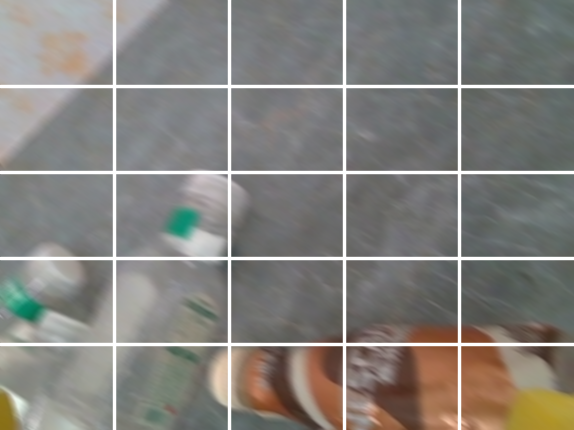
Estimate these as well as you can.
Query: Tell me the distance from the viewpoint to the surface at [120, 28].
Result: 527 millimeters.
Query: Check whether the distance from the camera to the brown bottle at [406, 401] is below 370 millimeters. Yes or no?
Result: Yes.
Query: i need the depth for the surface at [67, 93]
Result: 540 millimeters.
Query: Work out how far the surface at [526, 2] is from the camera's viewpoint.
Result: 311 millimeters.
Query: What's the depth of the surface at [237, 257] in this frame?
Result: 323 millimeters.
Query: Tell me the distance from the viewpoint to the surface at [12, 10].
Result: 469 millimeters.
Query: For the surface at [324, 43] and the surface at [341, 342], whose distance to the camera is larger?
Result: The surface at [324, 43].
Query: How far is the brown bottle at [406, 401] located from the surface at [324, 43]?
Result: 284 millimeters.
